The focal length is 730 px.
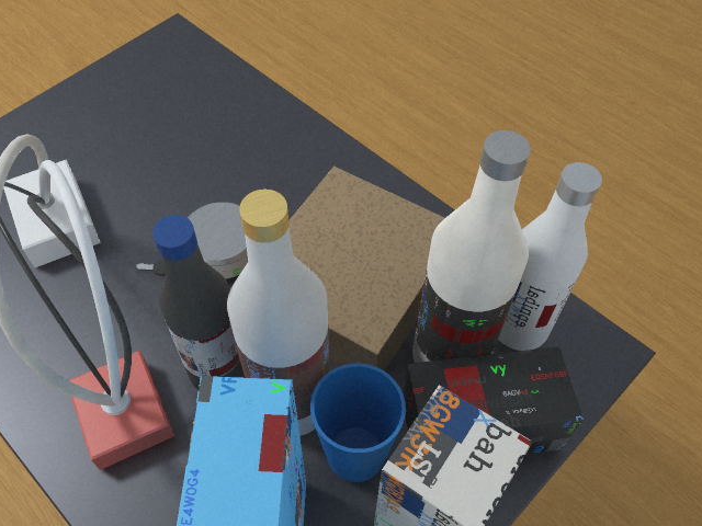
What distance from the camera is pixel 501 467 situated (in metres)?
0.47

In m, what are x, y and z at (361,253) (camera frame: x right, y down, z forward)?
(0.010, -0.009, 0.717)

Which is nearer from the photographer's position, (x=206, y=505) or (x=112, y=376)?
(x=206, y=505)

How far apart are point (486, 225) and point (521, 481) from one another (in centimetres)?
26.8

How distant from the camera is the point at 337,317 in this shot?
0.68m

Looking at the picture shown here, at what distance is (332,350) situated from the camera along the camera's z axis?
2.308 feet

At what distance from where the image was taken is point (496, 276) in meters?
0.55

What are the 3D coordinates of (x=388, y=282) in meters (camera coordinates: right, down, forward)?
(0.036, 0.018, 0.699)

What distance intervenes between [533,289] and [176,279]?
30.9 cm

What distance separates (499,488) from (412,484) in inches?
2.17

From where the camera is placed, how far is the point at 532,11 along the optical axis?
6.671ft

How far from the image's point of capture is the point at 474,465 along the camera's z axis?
0.48 meters

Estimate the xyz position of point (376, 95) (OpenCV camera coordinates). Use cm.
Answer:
(6.5, -42.4, 184.6)

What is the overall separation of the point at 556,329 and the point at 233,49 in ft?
4.77

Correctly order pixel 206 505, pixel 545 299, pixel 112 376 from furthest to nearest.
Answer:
pixel 545 299
pixel 112 376
pixel 206 505

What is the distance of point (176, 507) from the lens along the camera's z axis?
64.3 centimetres

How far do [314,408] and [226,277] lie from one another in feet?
0.79

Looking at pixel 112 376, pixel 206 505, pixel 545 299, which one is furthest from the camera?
pixel 545 299

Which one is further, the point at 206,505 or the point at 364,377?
the point at 364,377

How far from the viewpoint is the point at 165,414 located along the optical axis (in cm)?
66.1

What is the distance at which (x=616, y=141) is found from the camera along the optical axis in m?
1.76

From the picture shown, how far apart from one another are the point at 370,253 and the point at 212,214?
188 mm
